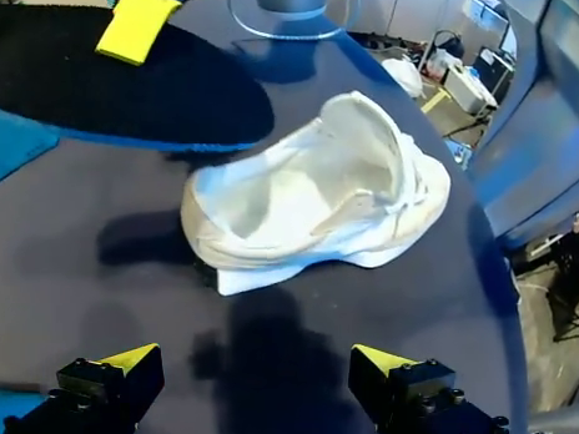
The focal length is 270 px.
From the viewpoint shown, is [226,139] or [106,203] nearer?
[226,139]

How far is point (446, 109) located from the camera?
1.72m

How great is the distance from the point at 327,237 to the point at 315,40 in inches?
20.40

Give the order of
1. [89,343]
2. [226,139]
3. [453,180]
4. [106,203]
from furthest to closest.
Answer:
[453,180]
[106,203]
[89,343]
[226,139]

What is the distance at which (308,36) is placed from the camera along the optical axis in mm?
502

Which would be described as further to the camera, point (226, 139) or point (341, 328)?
point (341, 328)

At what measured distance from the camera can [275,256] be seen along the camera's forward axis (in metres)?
0.18

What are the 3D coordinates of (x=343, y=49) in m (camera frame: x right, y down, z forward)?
(0.128, -0.369, 0.486)

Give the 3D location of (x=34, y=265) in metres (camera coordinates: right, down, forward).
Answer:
(-0.343, 0.053, 0.228)

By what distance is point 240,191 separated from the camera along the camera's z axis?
0.20 m

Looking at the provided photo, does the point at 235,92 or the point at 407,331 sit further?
the point at 407,331

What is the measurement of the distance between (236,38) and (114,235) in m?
0.49

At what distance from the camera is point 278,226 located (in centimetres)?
21.9

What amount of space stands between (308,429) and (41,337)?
1.085 feet

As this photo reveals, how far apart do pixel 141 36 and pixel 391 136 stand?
14.0 centimetres

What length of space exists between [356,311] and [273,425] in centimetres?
13.9

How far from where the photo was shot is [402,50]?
2.02 metres

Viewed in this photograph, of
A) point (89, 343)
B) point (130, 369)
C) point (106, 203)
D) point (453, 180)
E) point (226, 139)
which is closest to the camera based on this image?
point (130, 369)

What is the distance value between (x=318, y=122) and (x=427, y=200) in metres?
0.14

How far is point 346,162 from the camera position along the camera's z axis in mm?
235

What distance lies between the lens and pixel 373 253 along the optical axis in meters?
0.26

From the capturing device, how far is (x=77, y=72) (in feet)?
0.20

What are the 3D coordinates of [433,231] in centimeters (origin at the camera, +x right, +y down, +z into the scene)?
(18.2, 1.3, 29.7)
